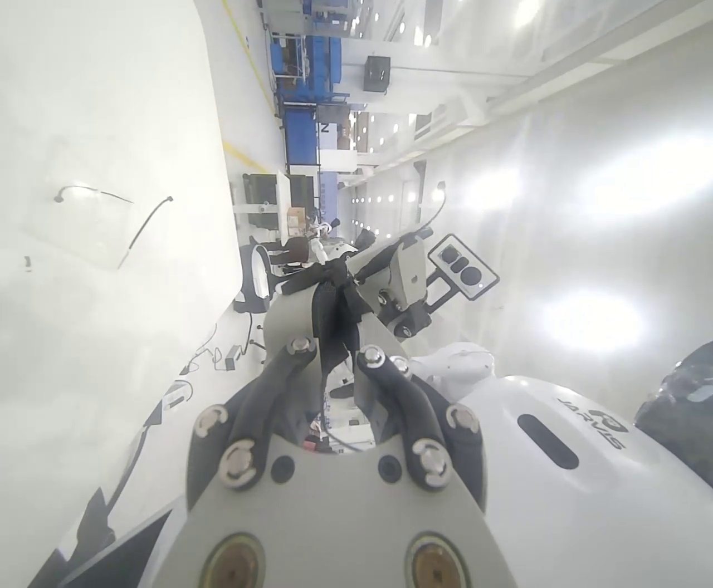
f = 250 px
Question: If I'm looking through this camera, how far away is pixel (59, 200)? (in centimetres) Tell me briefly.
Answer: Around 21.1 cm.

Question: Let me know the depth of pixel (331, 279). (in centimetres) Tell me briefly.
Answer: Approximately 13.0 cm.

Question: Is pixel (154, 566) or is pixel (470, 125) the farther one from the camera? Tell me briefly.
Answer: Pixel (470, 125) sits farther back.

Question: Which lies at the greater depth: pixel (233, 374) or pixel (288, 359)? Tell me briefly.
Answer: Pixel (233, 374) is farther.

